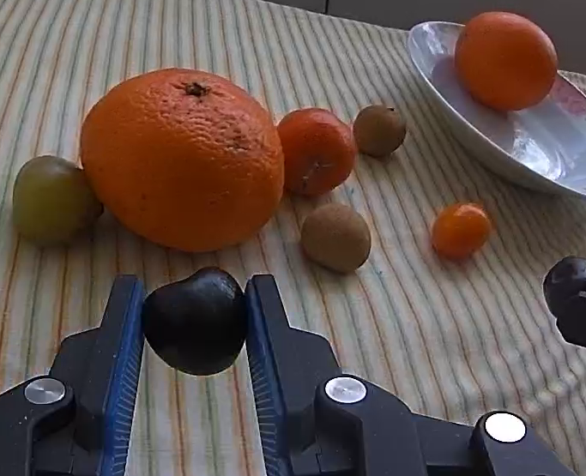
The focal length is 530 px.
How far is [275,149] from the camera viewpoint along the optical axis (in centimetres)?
17.9

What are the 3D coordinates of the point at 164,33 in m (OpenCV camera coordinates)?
(-0.073, -0.118, 0.283)

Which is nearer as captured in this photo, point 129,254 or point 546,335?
point 129,254

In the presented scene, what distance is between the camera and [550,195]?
29.9 cm

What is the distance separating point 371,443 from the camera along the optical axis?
74 mm

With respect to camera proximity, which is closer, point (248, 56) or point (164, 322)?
point (164, 322)

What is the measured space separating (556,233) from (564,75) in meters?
0.248

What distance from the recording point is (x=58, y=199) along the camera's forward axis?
0.529ft

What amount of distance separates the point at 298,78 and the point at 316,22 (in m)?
0.082

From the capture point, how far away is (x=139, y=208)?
0.526ft

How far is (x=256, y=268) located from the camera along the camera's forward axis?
196 millimetres

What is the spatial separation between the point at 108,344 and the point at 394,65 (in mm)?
303

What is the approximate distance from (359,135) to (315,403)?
0.193 m

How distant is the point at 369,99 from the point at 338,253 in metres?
0.138

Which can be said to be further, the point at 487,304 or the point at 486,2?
the point at 486,2

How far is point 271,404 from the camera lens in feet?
0.281

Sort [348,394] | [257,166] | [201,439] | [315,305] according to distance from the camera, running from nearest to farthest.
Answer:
[348,394], [201,439], [257,166], [315,305]

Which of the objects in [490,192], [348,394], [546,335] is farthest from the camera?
[490,192]

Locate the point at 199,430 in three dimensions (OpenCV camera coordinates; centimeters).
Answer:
(-2.5, 5.8, 14.8)

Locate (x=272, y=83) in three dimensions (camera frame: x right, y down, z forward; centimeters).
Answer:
(-1.0, -8.4, 28.1)

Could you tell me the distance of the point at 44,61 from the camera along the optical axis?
0.769 ft

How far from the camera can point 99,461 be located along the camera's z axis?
0.232 ft

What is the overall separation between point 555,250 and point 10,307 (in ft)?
0.844
